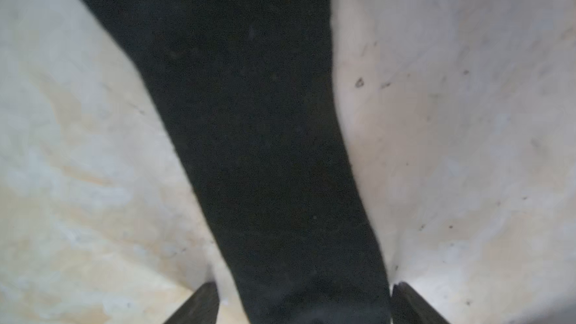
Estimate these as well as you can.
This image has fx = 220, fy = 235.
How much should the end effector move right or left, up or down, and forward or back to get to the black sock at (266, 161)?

Left by 0.010 metres, then up by 0.058 metres, then back by 0.001 metres.

